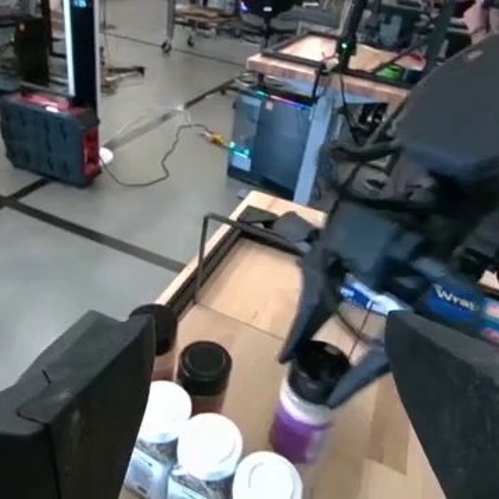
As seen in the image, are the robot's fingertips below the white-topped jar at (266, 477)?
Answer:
no
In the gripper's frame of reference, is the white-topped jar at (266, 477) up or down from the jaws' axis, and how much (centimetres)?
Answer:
18.4 centimeters down
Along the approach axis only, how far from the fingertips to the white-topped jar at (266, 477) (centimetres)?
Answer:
13.0 centimeters
